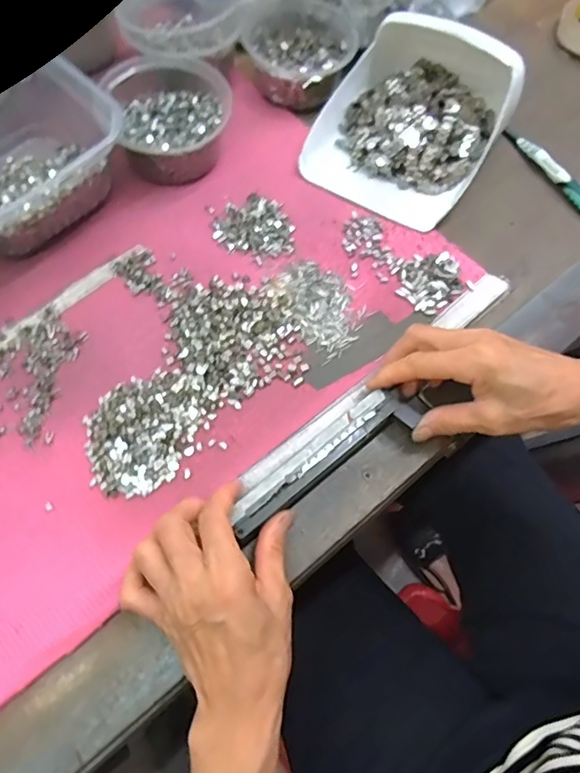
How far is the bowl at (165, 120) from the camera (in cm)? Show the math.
Opposite edges: (101, 86), (230, 87)
Actual size: about 12.0 cm
Size in the image = sqrt((230 - 101)^2 + (87 - 86)^2) = 129 px
Focal length: about 530 px
Depth = focal length * actual size / size in the image = 530 * 12.0 / 129 = 49.3 cm
